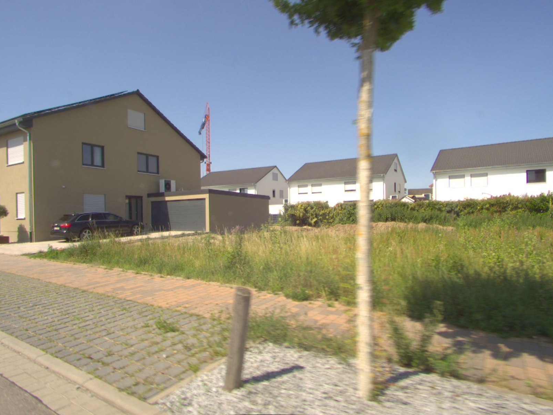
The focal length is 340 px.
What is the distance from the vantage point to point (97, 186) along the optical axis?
2018 centimetres

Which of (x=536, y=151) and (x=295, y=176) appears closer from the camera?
(x=536, y=151)

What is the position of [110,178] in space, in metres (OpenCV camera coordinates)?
(-10.42, -1.74, 20.95)

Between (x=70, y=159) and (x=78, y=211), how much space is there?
9.41ft

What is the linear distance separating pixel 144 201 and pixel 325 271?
19.4 metres

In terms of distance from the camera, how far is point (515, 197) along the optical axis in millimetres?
29073

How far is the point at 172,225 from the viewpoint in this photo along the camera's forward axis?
22.4 m

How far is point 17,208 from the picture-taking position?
59.2 ft

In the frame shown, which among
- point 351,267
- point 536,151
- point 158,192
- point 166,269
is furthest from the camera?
point 536,151

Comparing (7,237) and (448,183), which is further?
(448,183)

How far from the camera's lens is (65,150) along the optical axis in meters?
18.6

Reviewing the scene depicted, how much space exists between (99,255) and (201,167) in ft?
61.8

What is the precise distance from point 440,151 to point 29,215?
4504cm

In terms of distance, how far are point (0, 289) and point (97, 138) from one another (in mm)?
15540

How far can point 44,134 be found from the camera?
17661 mm

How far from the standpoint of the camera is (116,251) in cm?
1033

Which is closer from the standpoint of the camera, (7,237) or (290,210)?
(7,237)

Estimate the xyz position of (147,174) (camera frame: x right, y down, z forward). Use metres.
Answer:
(-9.05, -2.21, 23.49)

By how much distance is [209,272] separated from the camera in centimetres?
766

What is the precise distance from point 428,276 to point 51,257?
37.7ft

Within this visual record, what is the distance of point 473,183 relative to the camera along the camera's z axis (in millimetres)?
38187

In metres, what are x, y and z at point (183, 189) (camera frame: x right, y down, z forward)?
(-7.31, -1.37, 26.49)

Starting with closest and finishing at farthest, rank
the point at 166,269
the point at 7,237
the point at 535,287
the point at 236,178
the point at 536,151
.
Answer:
the point at 535,287
the point at 166,269
the point at 7,237
the point at 536,151
the point at 236,178
